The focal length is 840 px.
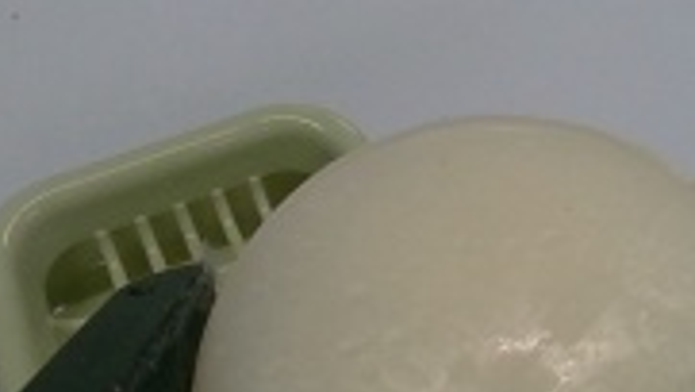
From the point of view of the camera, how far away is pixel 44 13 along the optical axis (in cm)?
25.1

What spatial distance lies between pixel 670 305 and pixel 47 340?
0.129m

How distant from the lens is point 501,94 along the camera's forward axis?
0.760ft

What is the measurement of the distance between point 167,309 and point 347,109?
148 millimetres

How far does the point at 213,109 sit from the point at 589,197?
0.534ft

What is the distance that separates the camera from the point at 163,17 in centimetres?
24.9

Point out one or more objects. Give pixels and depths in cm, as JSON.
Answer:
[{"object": "pale green tray", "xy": [97, 259], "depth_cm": 18.4}]

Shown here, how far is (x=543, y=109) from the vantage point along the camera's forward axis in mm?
228

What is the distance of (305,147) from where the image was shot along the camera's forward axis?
0.614ft

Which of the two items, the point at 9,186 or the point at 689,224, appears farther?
the point at 9,186

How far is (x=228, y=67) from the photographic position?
239 millimetres

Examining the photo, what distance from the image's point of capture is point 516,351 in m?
0.071

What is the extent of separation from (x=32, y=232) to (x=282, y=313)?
111mm

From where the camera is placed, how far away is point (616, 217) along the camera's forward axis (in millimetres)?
79

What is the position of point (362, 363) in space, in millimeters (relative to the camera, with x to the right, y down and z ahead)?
(1, 15, 74)

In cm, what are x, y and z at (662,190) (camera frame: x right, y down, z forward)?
(3.2, -0.1, 8.3)

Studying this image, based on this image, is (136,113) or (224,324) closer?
(224,324)

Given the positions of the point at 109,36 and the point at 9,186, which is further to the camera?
the point at 109,36
